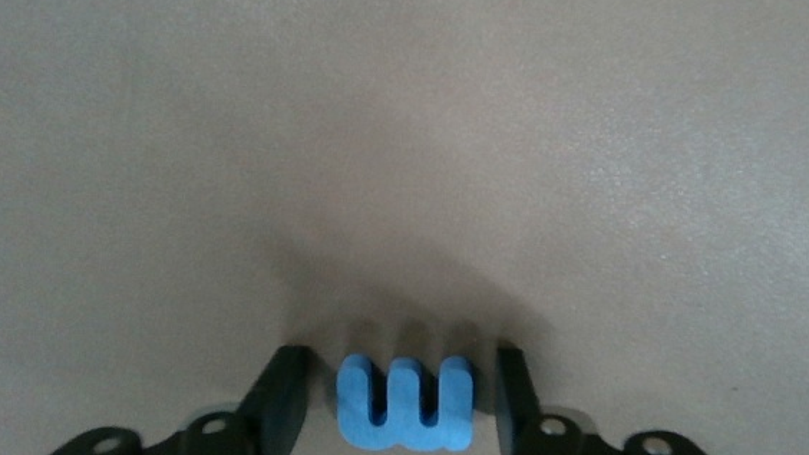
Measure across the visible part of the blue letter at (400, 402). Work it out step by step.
Actual size ≈ 3.6 cm
Edges: (337, 402), (472, 404)
Size in the image = sqrt((472 - 337)^2 + (404 - 402)^2) = 135 px
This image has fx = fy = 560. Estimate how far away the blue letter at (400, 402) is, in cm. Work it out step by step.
Distance = focal length * actual size / size in the image = 560 * 3.6 / 135 = 14.9 cm
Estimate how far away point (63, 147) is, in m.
0.143
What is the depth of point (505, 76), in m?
0.140
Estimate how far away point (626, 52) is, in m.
0.139
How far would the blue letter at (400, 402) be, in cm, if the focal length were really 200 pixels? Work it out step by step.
Distance = focal length * actual size / size in the image = 200 * 3.6 / 135 = 5.3 cm
